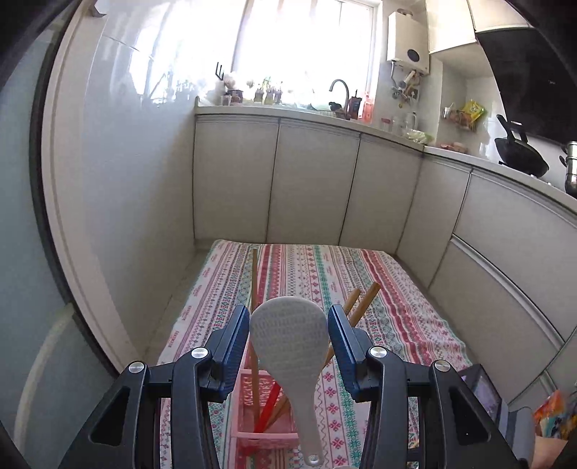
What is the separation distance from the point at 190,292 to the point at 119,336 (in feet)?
0.621

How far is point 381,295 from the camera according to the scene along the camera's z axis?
52.5 cm

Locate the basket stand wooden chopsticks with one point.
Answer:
(254, 288)

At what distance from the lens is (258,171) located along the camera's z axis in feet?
3.297

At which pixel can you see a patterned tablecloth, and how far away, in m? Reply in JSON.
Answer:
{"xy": [396, 301], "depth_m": 0.508}

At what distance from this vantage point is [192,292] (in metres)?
0.444

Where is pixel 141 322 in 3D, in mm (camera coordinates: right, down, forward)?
(-471, 219, 565)

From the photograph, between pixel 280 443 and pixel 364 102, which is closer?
pixel 280 443

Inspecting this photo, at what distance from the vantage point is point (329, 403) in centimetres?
27.0

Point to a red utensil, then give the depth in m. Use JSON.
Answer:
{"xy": [268, 406], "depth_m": 0.197}

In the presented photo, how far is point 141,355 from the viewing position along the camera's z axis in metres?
0.544

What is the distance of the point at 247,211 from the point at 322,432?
1.019 meters

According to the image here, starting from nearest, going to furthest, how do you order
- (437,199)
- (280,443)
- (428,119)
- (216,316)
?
(280,443), (216,316), (437,199), (428,119)

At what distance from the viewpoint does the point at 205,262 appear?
0.555m

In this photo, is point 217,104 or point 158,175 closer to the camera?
point 158,175

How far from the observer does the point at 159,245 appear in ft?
2.327

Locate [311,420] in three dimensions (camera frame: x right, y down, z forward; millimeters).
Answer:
(13, 104, 110)

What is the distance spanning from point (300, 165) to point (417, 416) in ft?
3.402

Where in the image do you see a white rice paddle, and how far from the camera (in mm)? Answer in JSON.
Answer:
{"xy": [290, 348], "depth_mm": 116}

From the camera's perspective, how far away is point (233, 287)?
19.03 inches

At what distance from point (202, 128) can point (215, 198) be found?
367 mm
